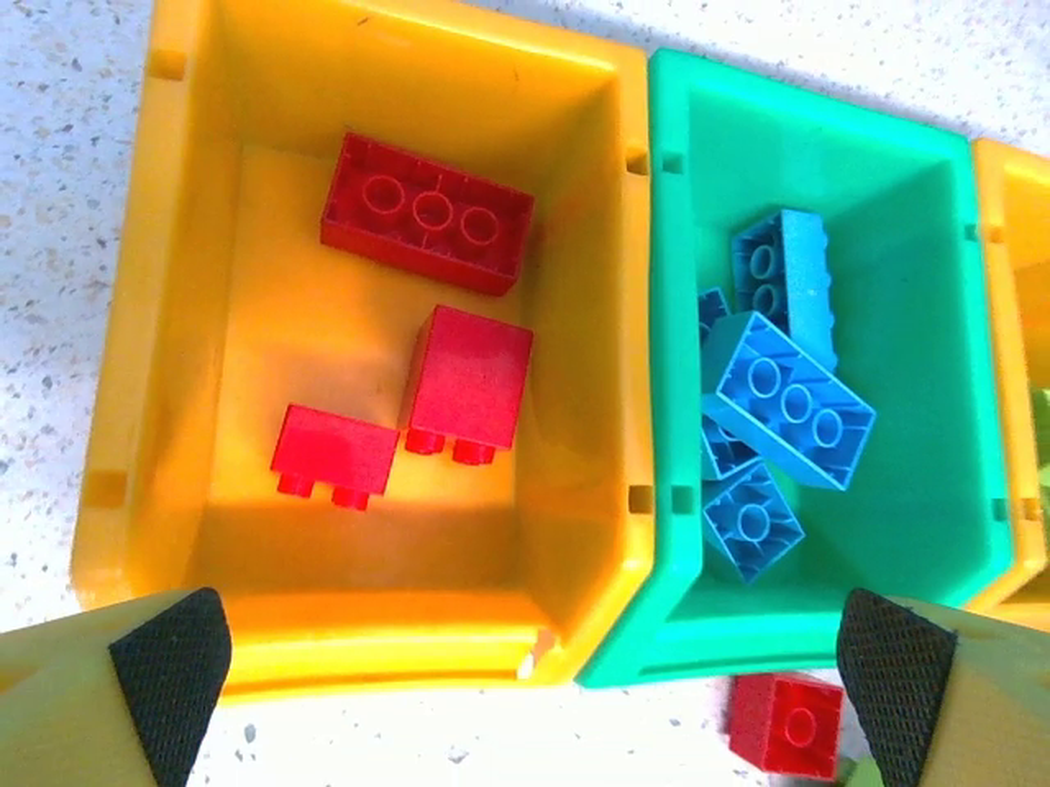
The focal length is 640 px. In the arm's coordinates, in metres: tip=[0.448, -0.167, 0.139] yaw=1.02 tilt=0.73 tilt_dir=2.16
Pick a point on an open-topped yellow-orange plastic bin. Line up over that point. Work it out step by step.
Open-topped yellow-orange plastic bin: at (164, 327)
Spot straight below the gripper: (404, 561)
Offset right in the image ~ -0.062 m
Offset up in the image ~ 0.055 m
Image right, in the arm's axes = (cos(yaw), sin(yaw)) = (cos(1.02), sin(1.02)) = (0.523, 0.852)
Image up, in the arm's axes = (-sin(yaw), cos(yaw)) = (-0.852, 0.523)
Move = offset right * image right + offset up * image up = -0.062 * (0.523, 0.852) + 0.055 * (-0.852, 0.523) = (-0.079, -0.024) m
Target = tip + move = (0.448, -0.167) + (-0.079, -0.024) = (0.369, -0.191) m
Distance to move = sqrt((-0.079)**2 + (-0.024)**2) = 0.083 m
Lined up before moving (within 0.02 m)? 0.083 >= 0.02, so no
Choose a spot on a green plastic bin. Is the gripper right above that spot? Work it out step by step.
Green plastic bin: at (919, 213)
Spot straight below the gripper: (404, 561)
Offset right in the image ~ 0.160 m
Offset up in the image ~ 0.116 m
Image right, in the arm's axes = (cos(yaw), sin(yaw)) = (cos(1.02), sin(1.02)) = (0.523, 0.852)
Image up, in the arm's axes = (-sin(yaw), cos(yaw)) = (-0.852, 0.523)
Move = offset right * image right + offset up * image up = 0.160 * (0.523, 0.852) + 0.116 * (-0.852, 0.523) = (-0.015, 0.197) m
Target = tip + move = (0.448, -0.167) + (-0.015, 0.197) = (0.433, 0.030) m
Distance to move = sqrt((-0.015)**2 + 0.197**2) = 0.198 m
Lined up (within 0.02 m)? 0.198 >= 0.02, so no
